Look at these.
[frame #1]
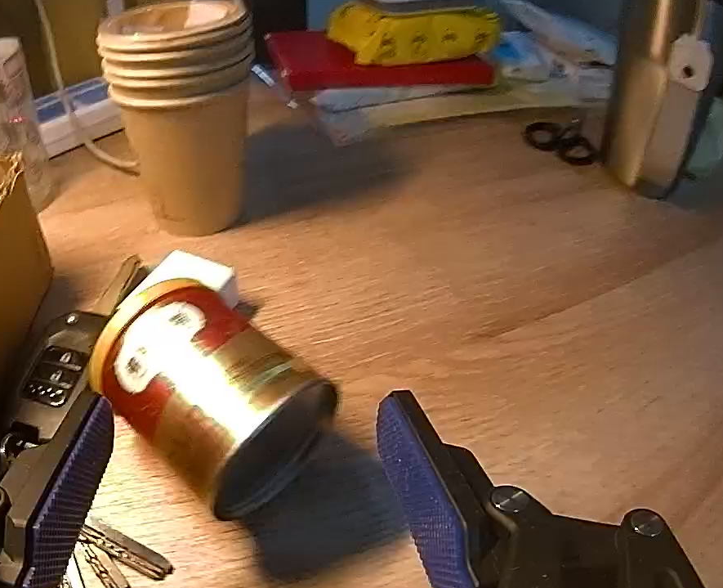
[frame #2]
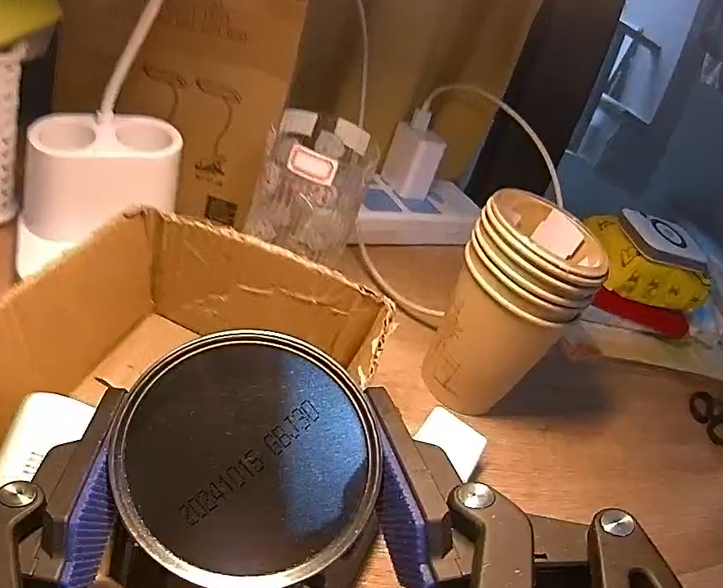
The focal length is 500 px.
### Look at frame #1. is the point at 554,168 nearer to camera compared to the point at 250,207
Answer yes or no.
No.

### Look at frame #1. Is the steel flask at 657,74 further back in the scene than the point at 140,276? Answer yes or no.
Yes.

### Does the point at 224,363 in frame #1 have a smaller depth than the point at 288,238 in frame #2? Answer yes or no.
Yes.

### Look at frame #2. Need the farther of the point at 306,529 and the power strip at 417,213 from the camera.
The power strip at 417,213.

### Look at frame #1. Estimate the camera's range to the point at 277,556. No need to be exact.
15 centimeters.

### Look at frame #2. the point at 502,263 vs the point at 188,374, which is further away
The point at 502,263.

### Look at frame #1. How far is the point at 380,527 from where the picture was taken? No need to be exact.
16 centimeters.

